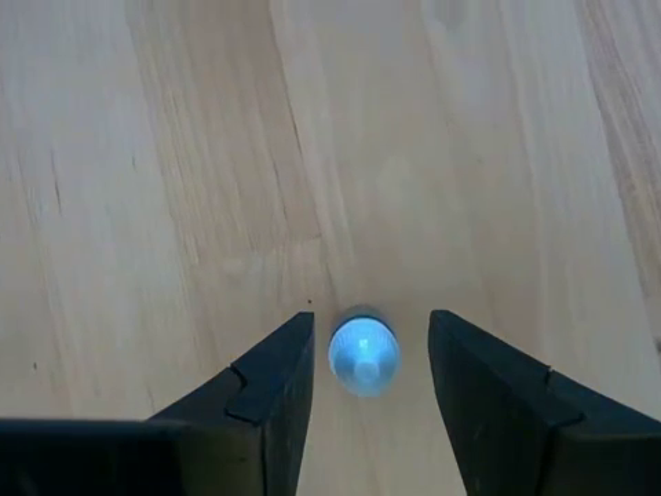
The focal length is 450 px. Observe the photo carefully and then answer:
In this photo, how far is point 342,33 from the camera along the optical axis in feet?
0.48

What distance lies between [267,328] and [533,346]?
8.4cm

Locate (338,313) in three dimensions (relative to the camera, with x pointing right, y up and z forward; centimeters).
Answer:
(0.2, -2.1, 14.3)

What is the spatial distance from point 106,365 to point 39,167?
7.0 cm

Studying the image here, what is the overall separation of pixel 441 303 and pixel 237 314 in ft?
0.21

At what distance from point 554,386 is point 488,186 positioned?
0.287ft

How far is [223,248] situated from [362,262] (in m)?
0.04

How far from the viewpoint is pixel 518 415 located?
2.47 inches

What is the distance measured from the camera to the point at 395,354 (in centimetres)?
12.3

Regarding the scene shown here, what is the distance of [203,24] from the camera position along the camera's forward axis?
146 millimetres

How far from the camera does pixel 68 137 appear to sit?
0.480ft

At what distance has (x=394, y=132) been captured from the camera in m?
0.14

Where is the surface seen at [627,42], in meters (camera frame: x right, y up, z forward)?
(0.094, 0.065, 0.144)

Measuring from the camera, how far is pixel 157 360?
0.14 m

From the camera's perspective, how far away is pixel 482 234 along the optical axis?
0.468 feet

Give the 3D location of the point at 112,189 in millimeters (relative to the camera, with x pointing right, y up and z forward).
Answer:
(-72, 19, 145)

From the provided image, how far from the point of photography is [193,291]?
144 millimetres

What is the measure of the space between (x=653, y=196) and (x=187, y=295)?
0.15 meters
